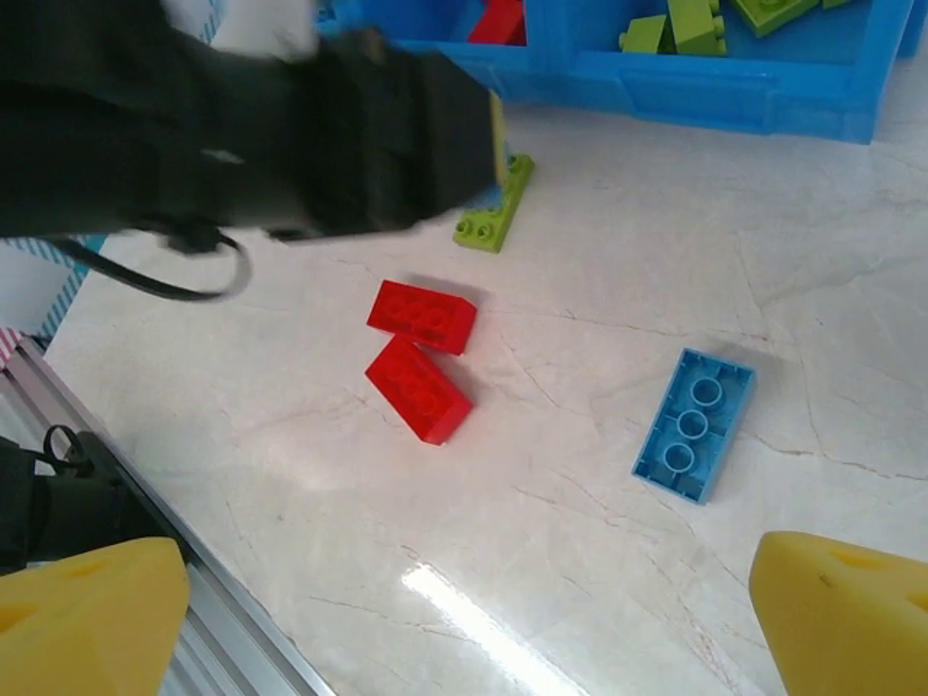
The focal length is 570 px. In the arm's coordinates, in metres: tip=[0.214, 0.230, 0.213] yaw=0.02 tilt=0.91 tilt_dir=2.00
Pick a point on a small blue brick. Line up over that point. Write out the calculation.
Small blue brick: pixel (706, 398)
Where the gripper would land: (667, 559)
Gap right in the image ≈ 0.029 m
Gap up in the image ≈ 0.067 m
Image right, in the arm's axes = (cos(yaw), sin(yaw)) = (cos(0.02), sin(0.02)) = (1.000, 0.020)
Image up, in the arm's axes = (-sin(yaw), cos(yaw)) = (-0.020, 1.000)
Move = gap right × image right + gap up × image up = 0.029 × (1.000, 0.020) + 0.067 × (-0.020, 1.000) = (0.028, 0.068) m
New position = tip + move = (0.214, 0.230) + (0.028, 0.068) = (0.242, 0.298) m
Distance to move = √(0.028² + 0.068²) = 0.074 m
Lined up before moving (within 0.02 m)? 0.074 ≥ 0.02, so no
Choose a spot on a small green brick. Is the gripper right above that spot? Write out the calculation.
Small green brick: pixel (648, 35)
Where the gripper would land: (667, 559)
Gap right in the image ≈ 0.033 m, after correcting for the viewing angle (in raw pixels, the point is left of the landing spot)
Gap up in the image ≈ 0.262 m
Image right, in the arm's axes = (cos(yaw), sin(yaw)) = (cos(0.02), sin(0.02)) = (1.000, 0.020)
Image up, in the arm's axes = (-sin(yaw), cos(yaw)) = (-0.020, 1.000)
Move = gap right × image right + gap up × image up = 0.033 × (1.000, 0.020) + 0.262 × (-0.020, 1.000) = (0.028, 0.263) m
New position = tip + move = (0.214, 0.230) + (0.028, 0.263) = (0.242, 0.493) m
Distance to move = √(0.028² + 0.263²) = 0.264 m
Lined up (within 0.02 m)? 0.264 ≥ 0.02, so no
